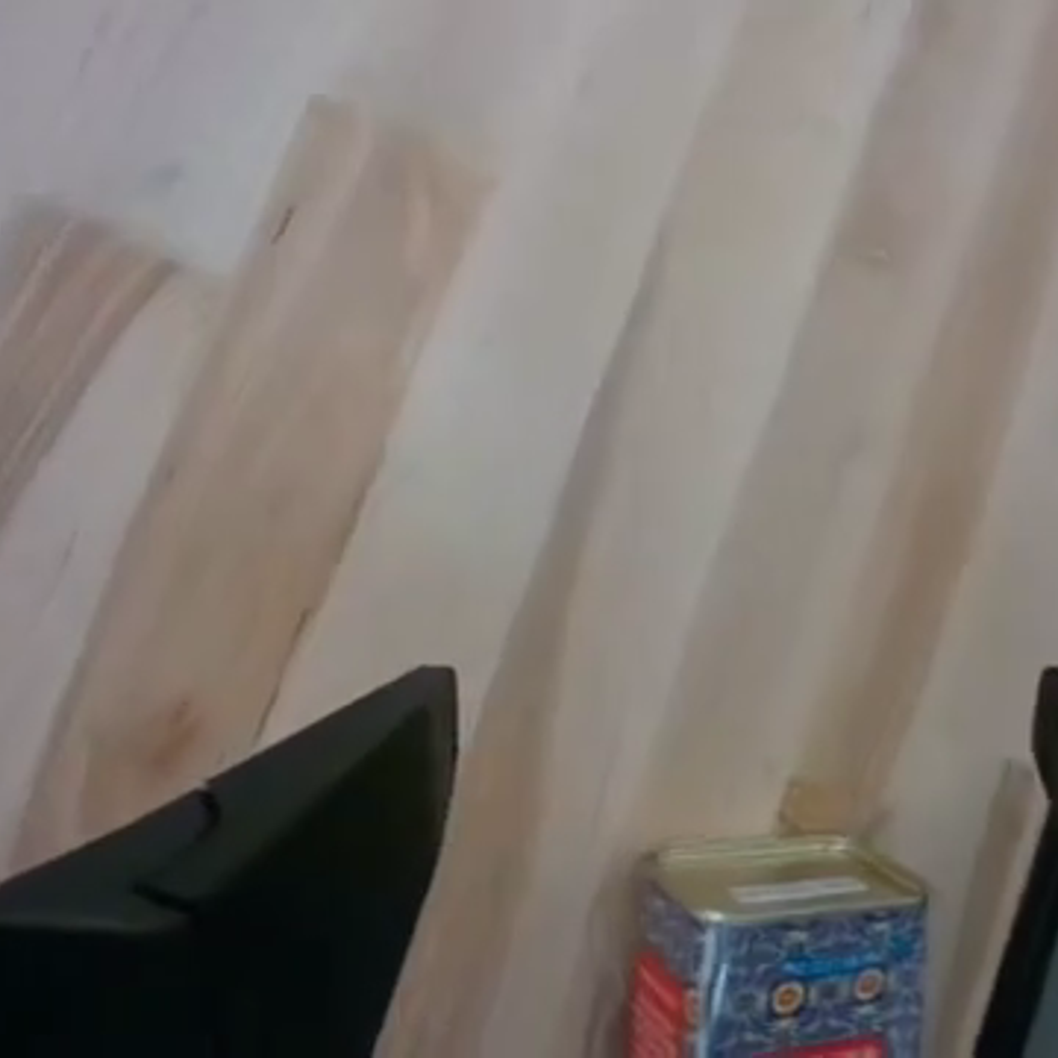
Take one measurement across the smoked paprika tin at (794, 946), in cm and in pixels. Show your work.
Physical size ≈ 6.8 cm
Endpoints: (645, 946), (924, 946)
Size in the image = 924 - 645 = 279 px
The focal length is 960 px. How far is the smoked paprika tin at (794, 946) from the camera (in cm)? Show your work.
Distance = focal length × physical size / size in the image = 960 × 6.8 / 279 = 23.4 cm
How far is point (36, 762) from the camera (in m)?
0.20
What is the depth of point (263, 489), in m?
0.21
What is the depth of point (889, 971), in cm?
22.9
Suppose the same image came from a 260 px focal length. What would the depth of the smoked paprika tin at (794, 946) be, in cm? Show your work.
Distance = focal length × physical size / size in the image = 260 × 6.8 / 279 = 6.3 cm
